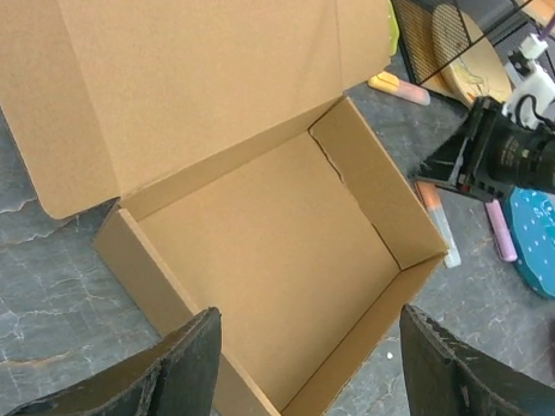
lateral delta fingertips to the paper box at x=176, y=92
In centimeters, please. Roughly is fine.
left by 8
How much does the wrist need to advance for the fingertips to be even with the paper box, in centimeters? Roughly is fine. Digits only.
18
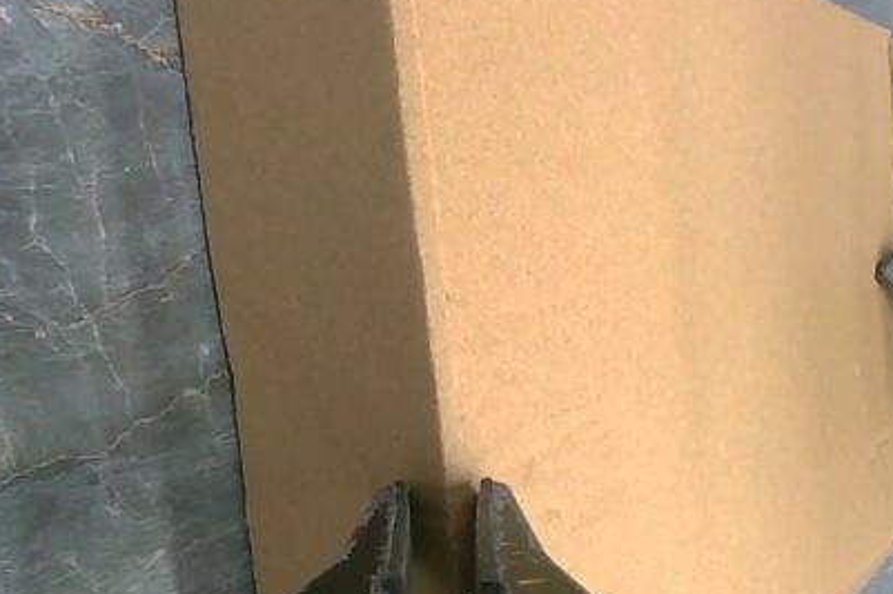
lateral delta fingertips to the box at x=555, y=172
In centimeters, please. Roughly is fine.
right by 2
How much does the wrist need to advance for the fingertips to be even with the box at x=555, y=172, in centimeters? Roughly is fine. Digits only.
6
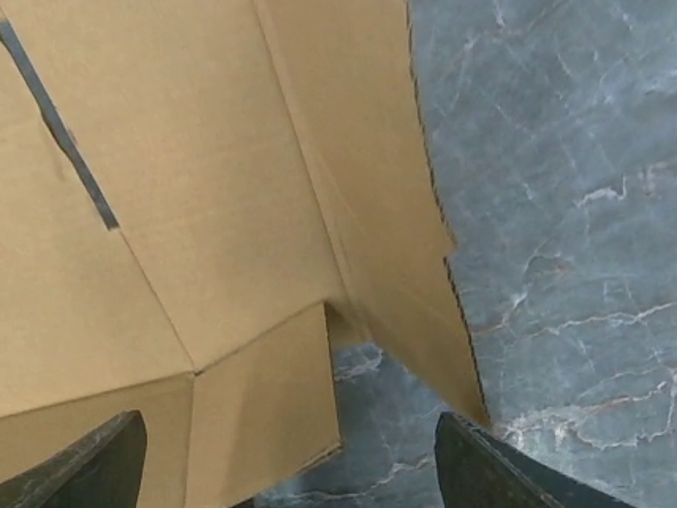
lateral delta fingertips to the paper box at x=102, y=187
In centimeters, please. Roughly is fine.
left by 6
How much does the wrist need to advance for the fingertips to be even with the paper box, in centimeters? Roughly is fine. Digits only.
8
